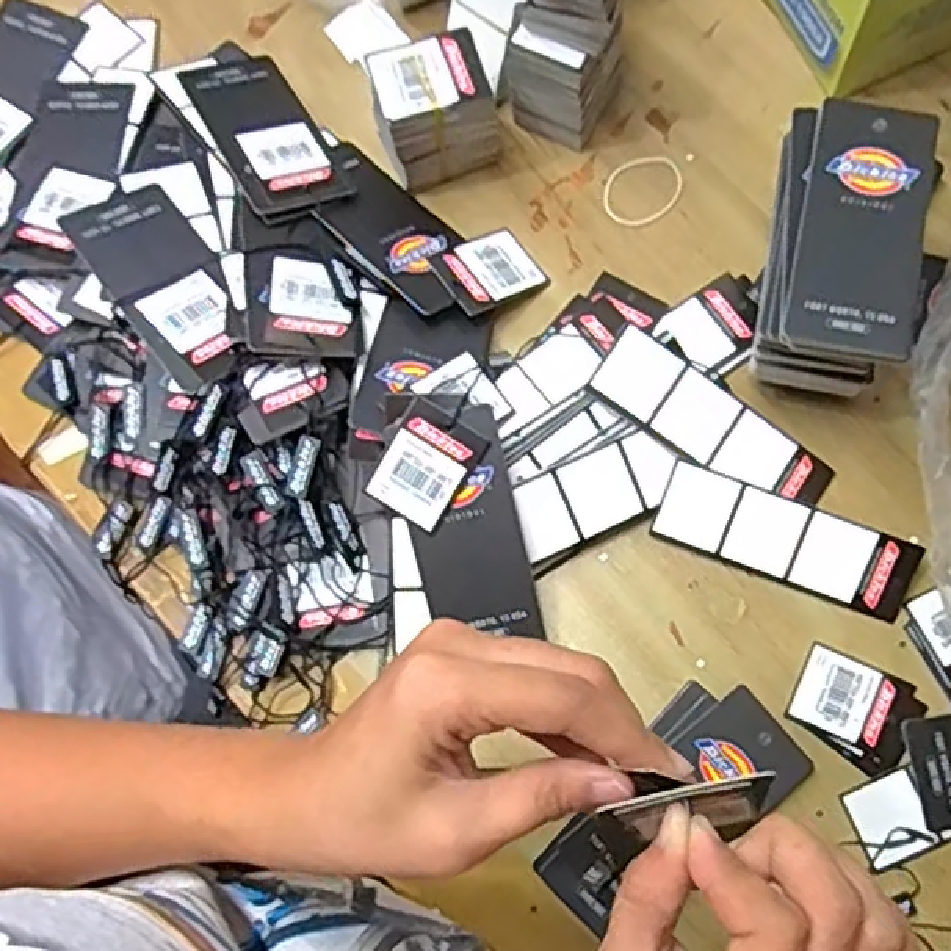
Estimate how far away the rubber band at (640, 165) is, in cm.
45.4
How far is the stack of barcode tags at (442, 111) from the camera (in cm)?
42.7
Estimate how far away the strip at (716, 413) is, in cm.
41.4
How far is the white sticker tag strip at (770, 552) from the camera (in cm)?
41.0
